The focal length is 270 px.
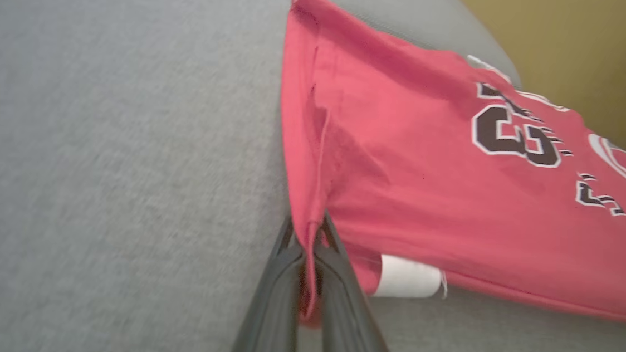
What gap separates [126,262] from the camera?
0.097m

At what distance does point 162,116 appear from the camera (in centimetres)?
14.0

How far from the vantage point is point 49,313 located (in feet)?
0.268

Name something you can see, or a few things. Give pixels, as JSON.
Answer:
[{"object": "small white tag", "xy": [406, 277]}]

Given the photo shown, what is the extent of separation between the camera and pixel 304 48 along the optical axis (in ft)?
0.724

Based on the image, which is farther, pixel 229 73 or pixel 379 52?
pixel 379 52

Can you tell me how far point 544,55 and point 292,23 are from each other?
68.4 cm

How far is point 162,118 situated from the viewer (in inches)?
5.46

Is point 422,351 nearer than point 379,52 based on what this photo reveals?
Yes

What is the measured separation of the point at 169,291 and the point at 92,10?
0.206 m

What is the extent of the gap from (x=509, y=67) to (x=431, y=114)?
21.70 inches

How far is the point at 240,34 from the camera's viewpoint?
0.702ft

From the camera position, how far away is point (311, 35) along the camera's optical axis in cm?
24.1

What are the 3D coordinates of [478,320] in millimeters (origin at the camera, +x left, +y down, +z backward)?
(-80, 70, -128)

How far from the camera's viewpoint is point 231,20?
0.226 m

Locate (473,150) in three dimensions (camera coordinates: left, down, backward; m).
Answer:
(-0.117, -0.019, -0.202)

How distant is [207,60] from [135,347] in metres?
0.164

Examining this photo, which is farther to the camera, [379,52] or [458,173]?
[379,52]
